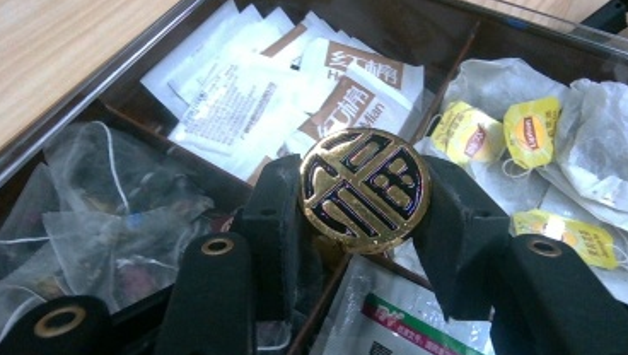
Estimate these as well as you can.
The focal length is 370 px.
Q1. Give a pixel on the tea box, and its distance along the optical axis in m. Answer 'None' if you can't see it.
A1. column 441, row 4, 0.177 m

Q2. Estimate depth: the white sachets @ column 227, row 98. Tell me briefly. Answer 'None' if you can't see it.
A2. 0.183 m from the camera.

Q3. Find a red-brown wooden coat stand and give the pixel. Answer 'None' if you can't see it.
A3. None

Q4. At which pixel can you see the round black-and-gold knob, and how far away, in m? Answer 'None' if you can't see it.
A4. column 364, row 190, 0.091 m

Q5. In terms of depth, which comes first from the camera: the spot at pixel column 256, row 243 or the spot at pixel column 5, row 98? Tell me briefly.
A5. the spot at pixel column 256, row 243

